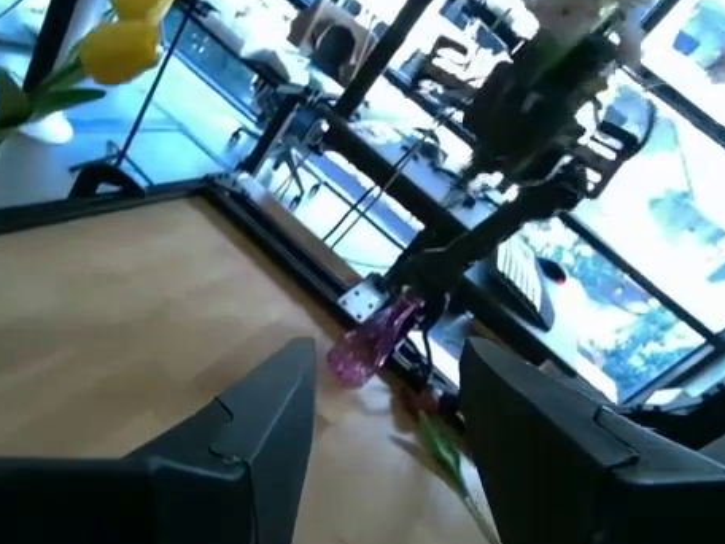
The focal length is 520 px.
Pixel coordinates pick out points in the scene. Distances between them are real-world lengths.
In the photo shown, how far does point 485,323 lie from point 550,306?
265 millimetres

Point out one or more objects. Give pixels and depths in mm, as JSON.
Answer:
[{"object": "table", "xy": [395, 444], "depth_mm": 667}]

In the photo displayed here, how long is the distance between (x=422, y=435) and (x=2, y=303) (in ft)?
1.75

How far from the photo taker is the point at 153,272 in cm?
61.5

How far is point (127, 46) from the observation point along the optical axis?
283mm

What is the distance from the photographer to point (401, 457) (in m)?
0.66

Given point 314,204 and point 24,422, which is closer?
point 24,422

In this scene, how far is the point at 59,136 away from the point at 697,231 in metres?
3.50

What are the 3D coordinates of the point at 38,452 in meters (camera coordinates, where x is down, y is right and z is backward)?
(0.140, -0.251, -0.380)

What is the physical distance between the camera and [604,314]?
3462mm

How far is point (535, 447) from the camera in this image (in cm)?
6.9

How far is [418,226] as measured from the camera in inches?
46.26

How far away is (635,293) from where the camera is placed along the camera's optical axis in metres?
3.37

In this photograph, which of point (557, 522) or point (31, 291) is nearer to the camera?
point (557, 522)

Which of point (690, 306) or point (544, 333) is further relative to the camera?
point (690, 306)

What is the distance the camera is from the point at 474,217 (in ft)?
3.78

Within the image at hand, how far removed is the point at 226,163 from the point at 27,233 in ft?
8.55

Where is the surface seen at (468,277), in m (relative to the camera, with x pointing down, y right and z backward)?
(0.012, 0.224, -1.121)
